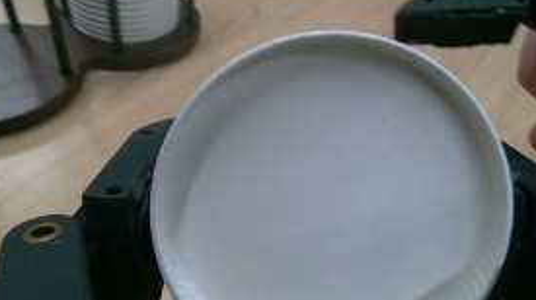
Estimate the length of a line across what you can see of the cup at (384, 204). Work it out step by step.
Physical size ≈ 6.5 cm
Opposite edges: (153, 204), (513, 204)
Size in pixels = 513 − 153 = 360 px
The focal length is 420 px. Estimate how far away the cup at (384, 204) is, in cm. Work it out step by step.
Depth = focal length × physical size ÷ size in pixels = 420 × 6.5 ÷ 360 = 7.6 cm
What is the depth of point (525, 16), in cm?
13.1
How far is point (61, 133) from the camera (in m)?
0.243
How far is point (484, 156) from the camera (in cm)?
7.9
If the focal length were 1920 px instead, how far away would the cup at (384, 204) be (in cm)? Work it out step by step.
Depth = focal length × physical size ÷ size in pixels = 1920 × 6.5 ÷ 360 = 34.7 cm
